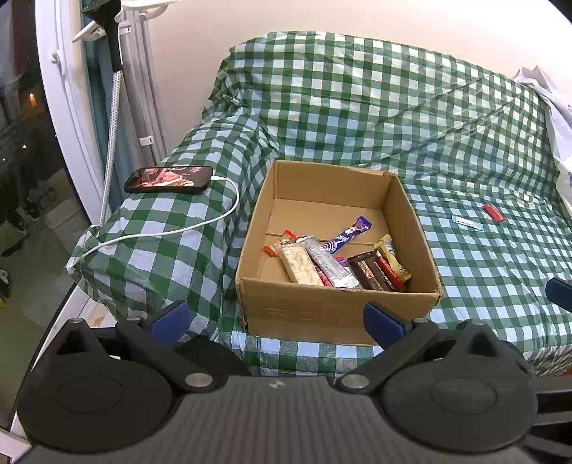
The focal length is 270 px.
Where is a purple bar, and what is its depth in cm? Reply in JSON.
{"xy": [348, 232], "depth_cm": 49.5}
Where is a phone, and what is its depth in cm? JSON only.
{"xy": [168, 179], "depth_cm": 43.7}
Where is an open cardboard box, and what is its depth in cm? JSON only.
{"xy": [343, 310], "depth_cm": 33.9}
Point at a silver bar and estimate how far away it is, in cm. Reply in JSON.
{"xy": [330, 262], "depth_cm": 46.4}
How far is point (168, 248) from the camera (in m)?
0.35
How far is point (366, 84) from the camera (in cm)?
68.3
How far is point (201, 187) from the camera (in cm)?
42.5
